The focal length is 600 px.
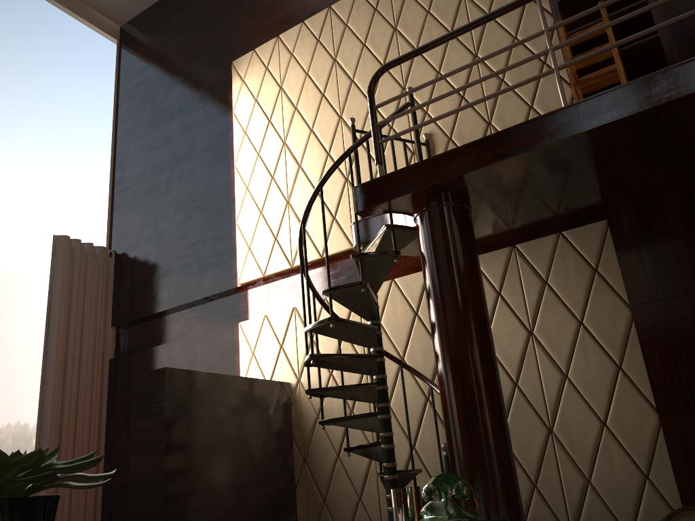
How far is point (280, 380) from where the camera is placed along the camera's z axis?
4710 mm

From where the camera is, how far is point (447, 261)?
10.2ft

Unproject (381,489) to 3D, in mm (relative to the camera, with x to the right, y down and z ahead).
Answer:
(229, 1529, 4018)

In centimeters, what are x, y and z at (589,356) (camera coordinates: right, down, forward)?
(141, 56, 351)

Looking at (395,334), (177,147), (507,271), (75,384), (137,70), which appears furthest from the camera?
(137,70)

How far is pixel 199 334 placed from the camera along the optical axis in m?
5.38

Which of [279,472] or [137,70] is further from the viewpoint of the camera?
[137,70]

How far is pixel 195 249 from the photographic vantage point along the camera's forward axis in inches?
224

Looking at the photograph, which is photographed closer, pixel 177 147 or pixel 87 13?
pixel 177 147

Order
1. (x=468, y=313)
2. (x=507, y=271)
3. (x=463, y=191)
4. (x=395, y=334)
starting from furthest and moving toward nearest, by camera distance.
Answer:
(x=395, y=334), (x=507, y=271), (x=463, y=191), (x=468, y=313)

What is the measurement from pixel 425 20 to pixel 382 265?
237 centimetres

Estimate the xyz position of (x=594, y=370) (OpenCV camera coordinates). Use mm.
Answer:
(1424, 637, 3475)

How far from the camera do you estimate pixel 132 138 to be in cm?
673

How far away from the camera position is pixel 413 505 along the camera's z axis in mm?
1841

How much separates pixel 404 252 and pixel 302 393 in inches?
54.9

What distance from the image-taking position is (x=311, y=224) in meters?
4.93

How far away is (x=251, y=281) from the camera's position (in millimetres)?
5185

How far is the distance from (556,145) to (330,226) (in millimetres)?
2273

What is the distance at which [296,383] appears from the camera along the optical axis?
4622 mm

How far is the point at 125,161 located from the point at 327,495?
14.3 ft

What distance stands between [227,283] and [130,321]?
1.31 metres

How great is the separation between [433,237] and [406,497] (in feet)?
5.29

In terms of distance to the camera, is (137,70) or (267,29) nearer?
(267,29)
